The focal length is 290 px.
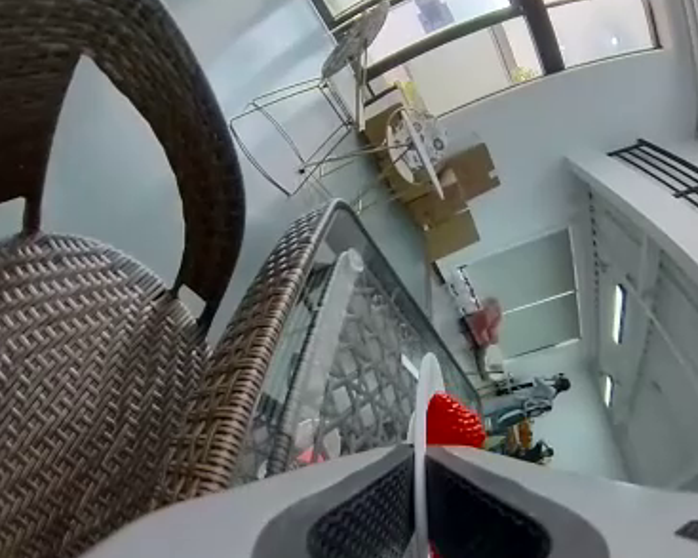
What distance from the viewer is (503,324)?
4739 mm

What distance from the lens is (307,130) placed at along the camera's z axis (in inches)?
69.67

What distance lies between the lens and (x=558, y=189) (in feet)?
10.536

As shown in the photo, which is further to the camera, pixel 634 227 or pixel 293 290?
pixel 634 227

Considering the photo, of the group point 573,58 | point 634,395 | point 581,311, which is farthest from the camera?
point 581,311

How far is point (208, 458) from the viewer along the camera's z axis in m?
0.120

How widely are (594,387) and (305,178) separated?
5940mm

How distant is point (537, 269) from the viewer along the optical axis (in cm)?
397.1

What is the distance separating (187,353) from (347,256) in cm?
24.3

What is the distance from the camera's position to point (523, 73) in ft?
8.985

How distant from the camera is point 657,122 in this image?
7.250 ft

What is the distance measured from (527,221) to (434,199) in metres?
1.648

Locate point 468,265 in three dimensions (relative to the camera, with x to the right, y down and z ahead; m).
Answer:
(1.862, -0.235, 4.237)

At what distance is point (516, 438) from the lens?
13.057 feet

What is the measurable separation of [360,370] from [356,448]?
0.080 metres

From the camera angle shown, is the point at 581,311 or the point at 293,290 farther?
the point at 581,311

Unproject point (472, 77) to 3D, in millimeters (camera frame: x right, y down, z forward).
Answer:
(1383, -2536, 2958)
